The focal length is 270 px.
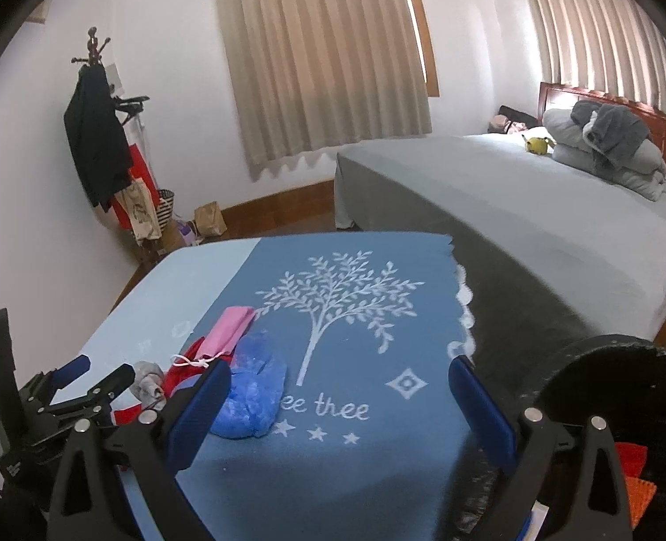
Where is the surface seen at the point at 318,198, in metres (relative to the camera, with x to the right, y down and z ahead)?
(-0.120, -0.597, 2.201)

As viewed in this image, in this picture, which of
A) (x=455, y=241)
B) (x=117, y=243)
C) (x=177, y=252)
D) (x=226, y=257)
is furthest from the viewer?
(x=117, y=243)

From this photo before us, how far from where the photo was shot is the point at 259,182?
6.741ft

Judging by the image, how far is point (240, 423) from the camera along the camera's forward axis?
17.3 cm

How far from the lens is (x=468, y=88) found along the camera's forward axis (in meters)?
1.956

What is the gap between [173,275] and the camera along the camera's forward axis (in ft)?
1.527

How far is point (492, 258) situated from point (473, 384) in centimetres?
51.1

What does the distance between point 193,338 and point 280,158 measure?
186.7cm

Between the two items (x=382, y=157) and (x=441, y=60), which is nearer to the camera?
(x=382, y=157)

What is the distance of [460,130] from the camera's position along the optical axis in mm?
2157

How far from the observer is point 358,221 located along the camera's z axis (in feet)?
5.036

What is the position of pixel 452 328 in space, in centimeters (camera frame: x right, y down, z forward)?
(12.2, 5.8, 25.3)

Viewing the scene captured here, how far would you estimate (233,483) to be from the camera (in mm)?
150

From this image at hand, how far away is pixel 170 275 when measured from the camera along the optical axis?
0.469m

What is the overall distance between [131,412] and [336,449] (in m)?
0.226

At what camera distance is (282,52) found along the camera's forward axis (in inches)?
58.73

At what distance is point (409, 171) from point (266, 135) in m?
1.340

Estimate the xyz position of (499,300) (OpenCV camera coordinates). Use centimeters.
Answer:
(35.5, 6.0, 49.7)

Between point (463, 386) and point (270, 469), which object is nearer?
point (463, 386)

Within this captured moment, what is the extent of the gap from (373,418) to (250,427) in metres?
0.095

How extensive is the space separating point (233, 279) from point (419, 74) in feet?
7.524

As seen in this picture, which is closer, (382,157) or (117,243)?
(382,157)

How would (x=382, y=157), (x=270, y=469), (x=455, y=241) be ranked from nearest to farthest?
(x=270, y=469) < (x=455, y=241) < (x=382, y=157)
